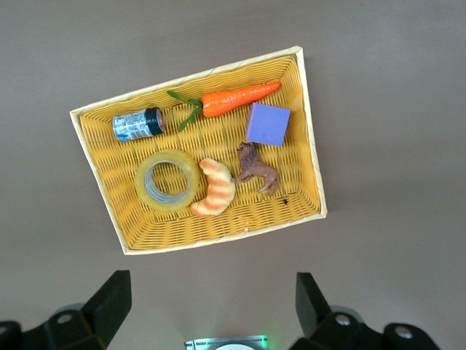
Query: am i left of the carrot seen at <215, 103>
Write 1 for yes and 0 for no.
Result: 0
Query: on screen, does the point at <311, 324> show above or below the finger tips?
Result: The point at <311, 324> appears below the finger tips in the picture.
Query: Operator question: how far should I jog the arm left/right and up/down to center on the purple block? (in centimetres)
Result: That's 6.8 cm right and 11.0 cm up.
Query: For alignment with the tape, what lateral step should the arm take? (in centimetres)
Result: About 12.5 cm left.
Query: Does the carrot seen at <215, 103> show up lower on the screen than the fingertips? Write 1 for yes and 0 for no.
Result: 0.
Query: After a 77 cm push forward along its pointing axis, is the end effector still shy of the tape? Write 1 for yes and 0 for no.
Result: 0
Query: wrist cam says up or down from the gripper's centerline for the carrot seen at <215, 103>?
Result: Up from the camera's view.
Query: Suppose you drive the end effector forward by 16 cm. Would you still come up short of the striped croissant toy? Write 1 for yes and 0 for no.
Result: 1
